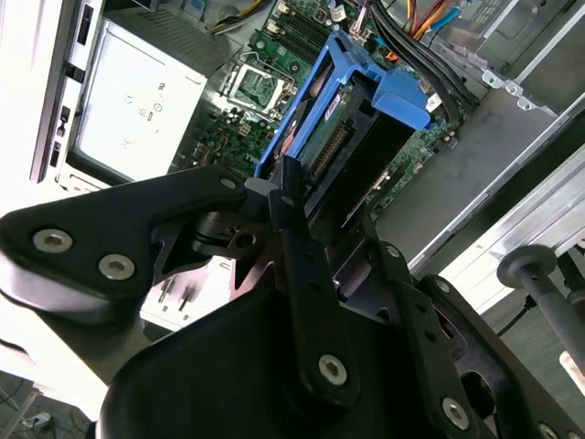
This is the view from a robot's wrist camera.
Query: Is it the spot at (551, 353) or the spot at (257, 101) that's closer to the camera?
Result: The spot at (257, 101)
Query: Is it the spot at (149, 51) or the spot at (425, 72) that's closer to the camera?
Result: The spot at (149, 51)
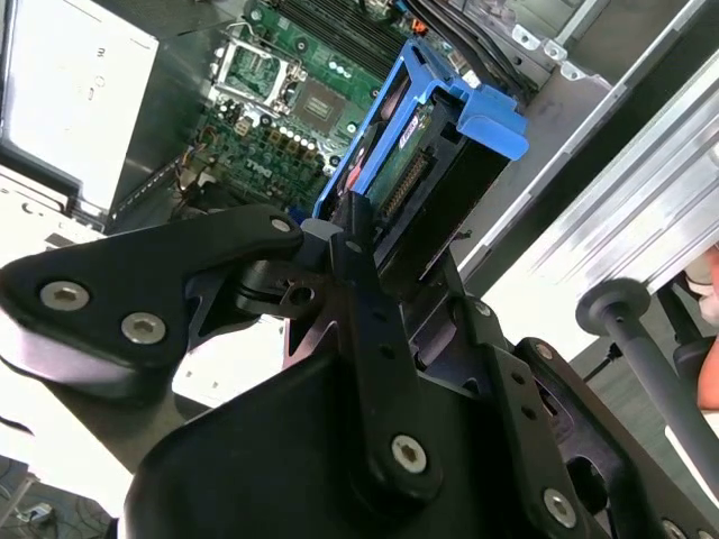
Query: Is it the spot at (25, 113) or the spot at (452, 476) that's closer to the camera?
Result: The spot at (452, 476)
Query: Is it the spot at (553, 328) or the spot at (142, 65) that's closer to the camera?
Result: The spot at (142, 65)
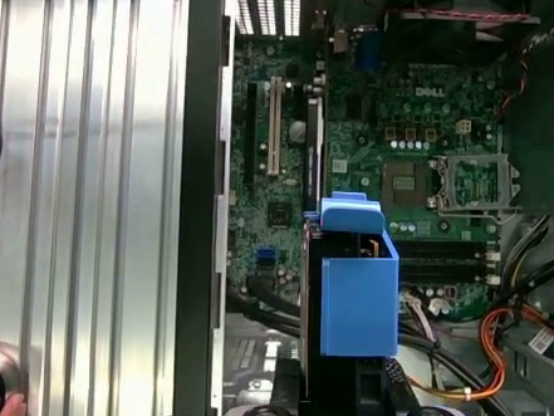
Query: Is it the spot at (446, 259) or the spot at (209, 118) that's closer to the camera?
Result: The spot at (209, 118)
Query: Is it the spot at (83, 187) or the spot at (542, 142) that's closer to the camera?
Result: The spot at (542, 142)
